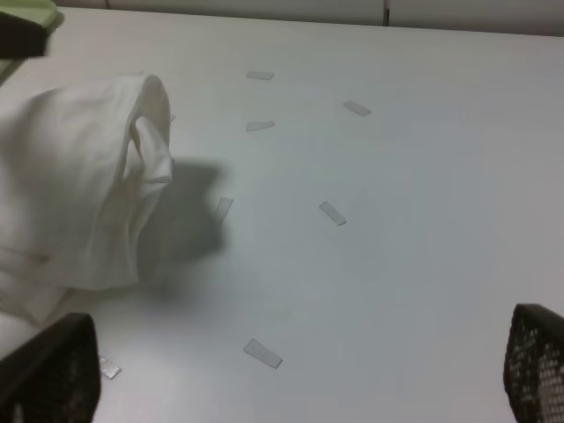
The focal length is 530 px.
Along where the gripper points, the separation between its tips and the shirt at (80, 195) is 244 mm.
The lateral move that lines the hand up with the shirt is 140 mm left.
